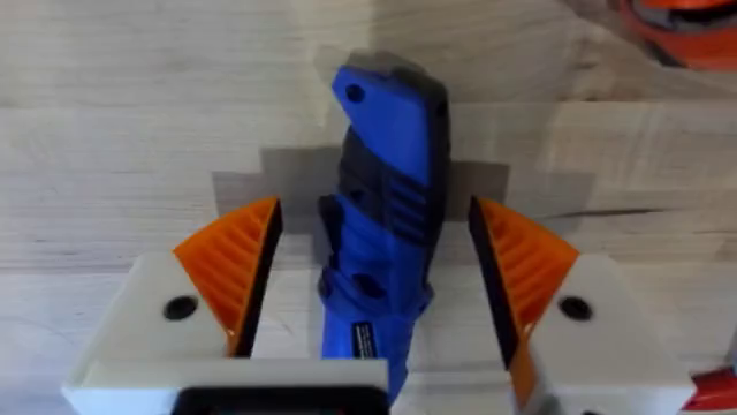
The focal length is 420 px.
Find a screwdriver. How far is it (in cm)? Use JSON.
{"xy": [386, 219], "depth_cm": 17.3}
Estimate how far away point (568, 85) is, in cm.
18.7
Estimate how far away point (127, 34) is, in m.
0.169
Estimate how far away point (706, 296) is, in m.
0.252
